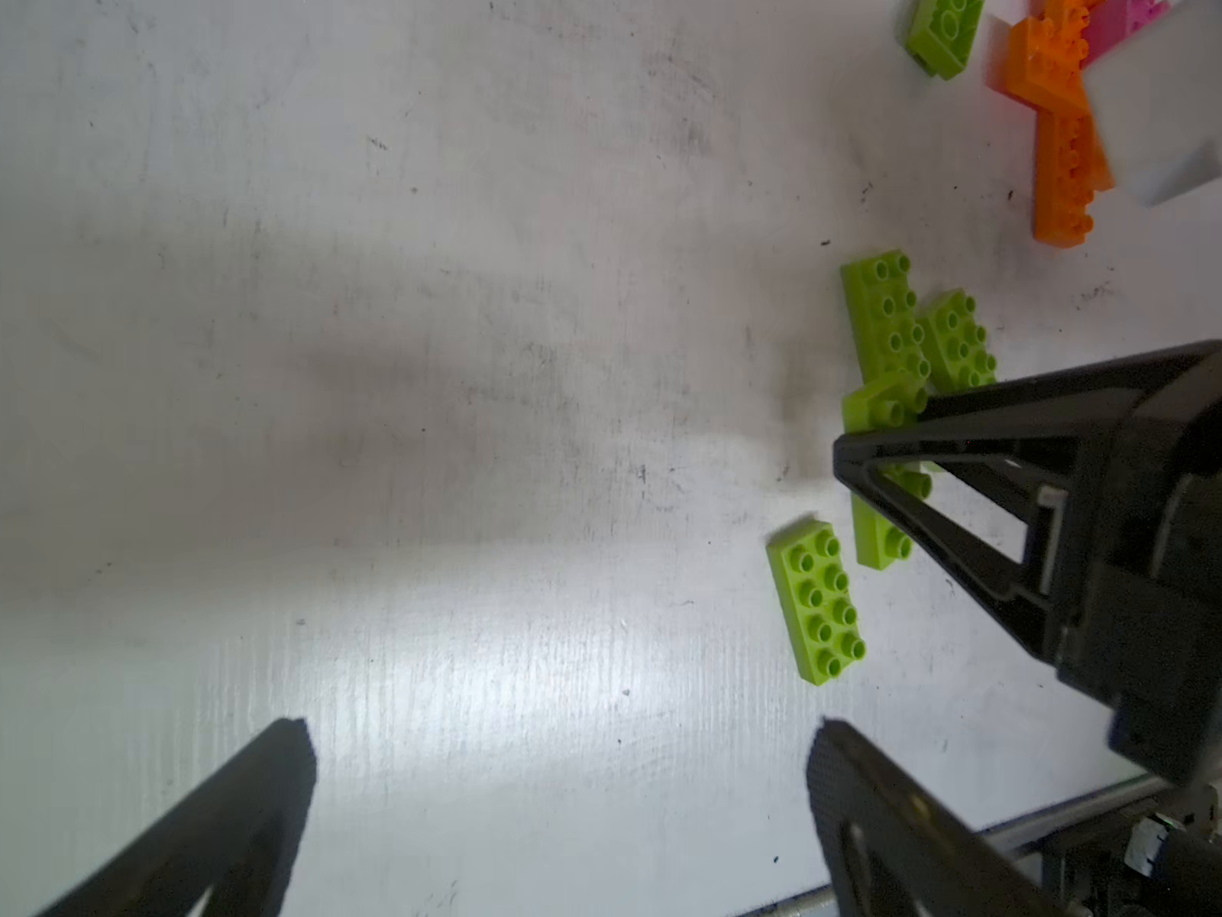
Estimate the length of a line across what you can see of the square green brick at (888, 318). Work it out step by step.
Physical size ~ 3.0 cm
Endpoints: (852, 325), (911, 314)
Size in the image = sqrt((911 - 852)**2 + (325 - 314)**2) = 60 px
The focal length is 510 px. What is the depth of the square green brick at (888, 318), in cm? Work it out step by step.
Depth = focal length * physical size / size in the image = 510 * 3.0 / 60 = 25.5 cm
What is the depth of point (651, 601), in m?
0.210
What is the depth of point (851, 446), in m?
0.192
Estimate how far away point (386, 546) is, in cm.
17.3
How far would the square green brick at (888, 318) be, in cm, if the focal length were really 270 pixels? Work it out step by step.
Depth = focal length * physical size / size in the image = 270 * 3.0 / 60 = 13.5 cm
